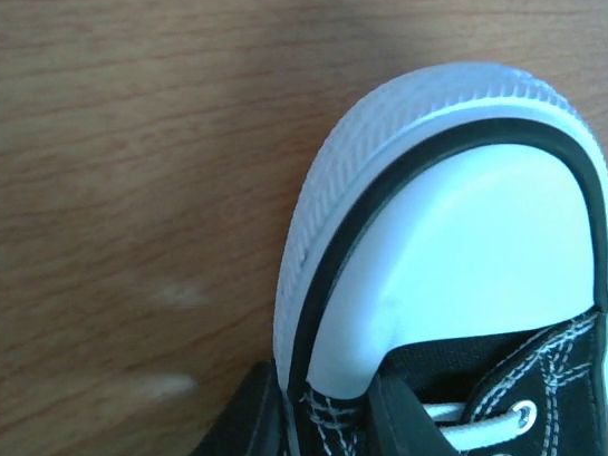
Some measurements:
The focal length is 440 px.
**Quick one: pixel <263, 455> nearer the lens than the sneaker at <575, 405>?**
Yes

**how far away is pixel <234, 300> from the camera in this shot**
9.2 centimeters, roughly.

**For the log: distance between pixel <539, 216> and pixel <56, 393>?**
Around 9.3 centimeters, point to point.

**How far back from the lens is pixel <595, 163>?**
It's about 8.4 centimeters away.

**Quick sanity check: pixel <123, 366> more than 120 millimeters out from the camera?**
No

